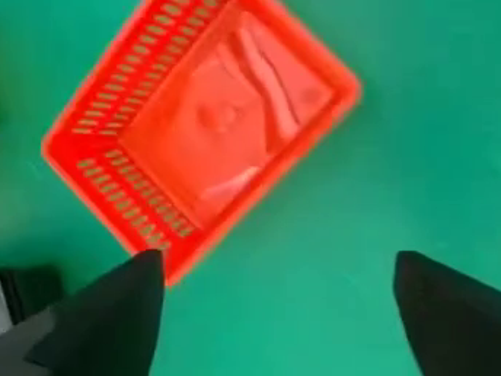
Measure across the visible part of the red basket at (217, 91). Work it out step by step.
Physical span ≈ 14.9 cm
Edge pixels: (89, 205), (284, 10)
Apparent span = √((284 - 89)² + (205 - 10)²) = 276 px
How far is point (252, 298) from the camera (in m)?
0.308
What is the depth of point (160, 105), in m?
0.304
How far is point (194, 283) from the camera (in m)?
0.320
